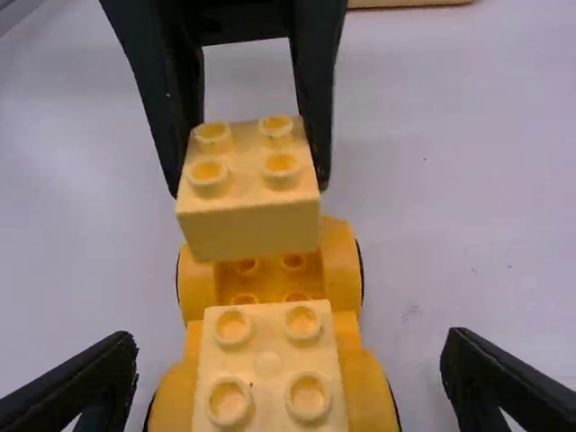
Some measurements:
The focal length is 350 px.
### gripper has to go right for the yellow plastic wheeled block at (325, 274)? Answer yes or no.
yes

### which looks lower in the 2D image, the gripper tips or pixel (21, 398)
Pixel (21, 398) is lower in the 2D image.

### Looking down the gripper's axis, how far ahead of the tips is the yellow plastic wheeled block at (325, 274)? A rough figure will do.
Around 2 cm forward.

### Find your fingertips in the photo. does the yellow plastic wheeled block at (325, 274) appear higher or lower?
The yellow plastic wheeled block at (325, 274) is higher in the photo.

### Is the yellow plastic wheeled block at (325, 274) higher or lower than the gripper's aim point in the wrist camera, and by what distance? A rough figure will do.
Shift 1 cm up to line up.

